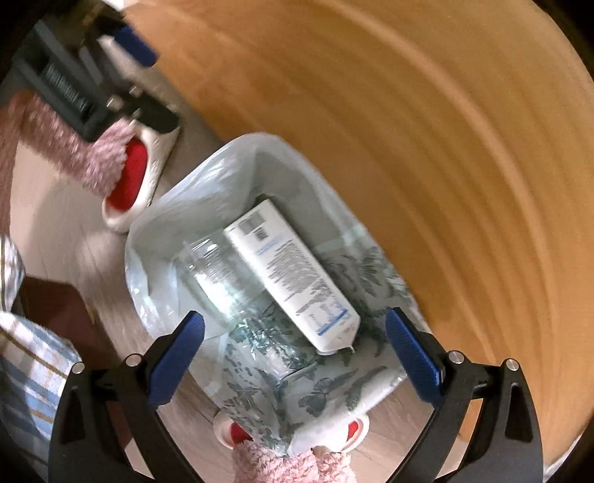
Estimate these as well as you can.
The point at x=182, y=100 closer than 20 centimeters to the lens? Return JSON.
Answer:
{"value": false}
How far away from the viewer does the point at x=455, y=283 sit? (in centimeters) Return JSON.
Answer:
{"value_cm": 14.8}
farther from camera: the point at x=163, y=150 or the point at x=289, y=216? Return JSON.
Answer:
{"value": "point at x=163, y=150"}
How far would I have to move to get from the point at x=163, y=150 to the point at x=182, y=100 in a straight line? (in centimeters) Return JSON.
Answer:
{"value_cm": 17.7}
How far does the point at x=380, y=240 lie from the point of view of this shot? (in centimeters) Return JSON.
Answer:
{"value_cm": 19.7}
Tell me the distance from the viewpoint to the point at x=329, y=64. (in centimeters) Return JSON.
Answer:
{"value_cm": 11.3}
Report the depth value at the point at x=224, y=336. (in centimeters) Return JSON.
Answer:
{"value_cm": 27.7}
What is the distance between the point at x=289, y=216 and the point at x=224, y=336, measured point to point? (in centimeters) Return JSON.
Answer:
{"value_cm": 17.9}
